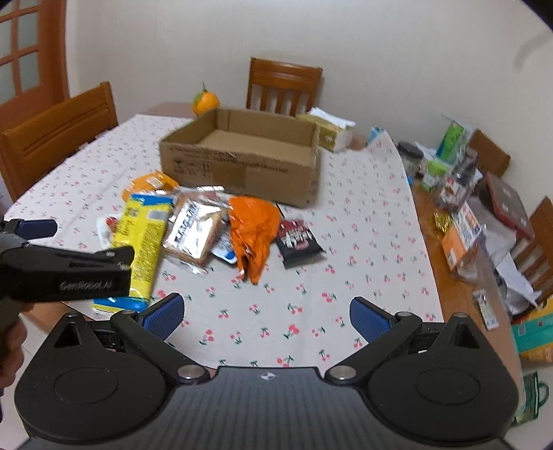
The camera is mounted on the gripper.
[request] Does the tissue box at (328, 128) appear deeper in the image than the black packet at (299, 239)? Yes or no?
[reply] yes
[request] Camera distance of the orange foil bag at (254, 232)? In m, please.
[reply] about 0.33 metres
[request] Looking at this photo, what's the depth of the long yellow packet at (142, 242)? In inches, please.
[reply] about 11 inches
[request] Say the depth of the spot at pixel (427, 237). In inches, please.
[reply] about 16 inches
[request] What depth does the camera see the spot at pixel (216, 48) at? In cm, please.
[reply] about 116 centimetres
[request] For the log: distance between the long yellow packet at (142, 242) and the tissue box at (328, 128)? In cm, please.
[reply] about 49 centimetres
